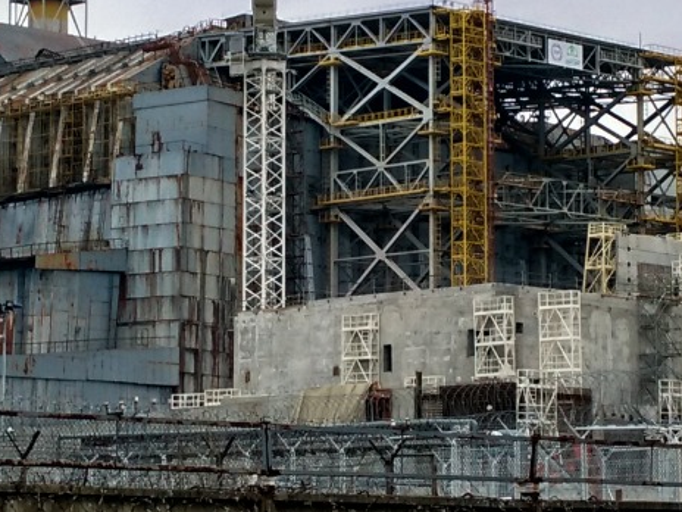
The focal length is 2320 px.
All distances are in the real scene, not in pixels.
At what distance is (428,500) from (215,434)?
242 inches

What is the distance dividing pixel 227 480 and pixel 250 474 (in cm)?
754

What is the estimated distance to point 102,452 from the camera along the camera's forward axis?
2014 inches

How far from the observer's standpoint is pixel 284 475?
35910 millimetres

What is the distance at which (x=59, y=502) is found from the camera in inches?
1163

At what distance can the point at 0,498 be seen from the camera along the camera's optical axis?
94.9 ft

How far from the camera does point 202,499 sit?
30.9 metres

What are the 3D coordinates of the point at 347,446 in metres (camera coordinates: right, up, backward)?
(0.13, -3.73, -45.76)

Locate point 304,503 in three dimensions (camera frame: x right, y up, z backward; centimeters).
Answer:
(-50, -341, -3209)

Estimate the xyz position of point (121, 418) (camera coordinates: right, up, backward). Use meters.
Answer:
(-3.34, -2.47, -35.34)

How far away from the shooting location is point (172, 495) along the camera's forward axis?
3057 cm

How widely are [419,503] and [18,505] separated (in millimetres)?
6966

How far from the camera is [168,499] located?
3057 centimetres

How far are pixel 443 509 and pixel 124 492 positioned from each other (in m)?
5.90

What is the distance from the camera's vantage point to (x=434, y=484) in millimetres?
34195

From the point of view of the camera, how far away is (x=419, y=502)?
33.7 meters
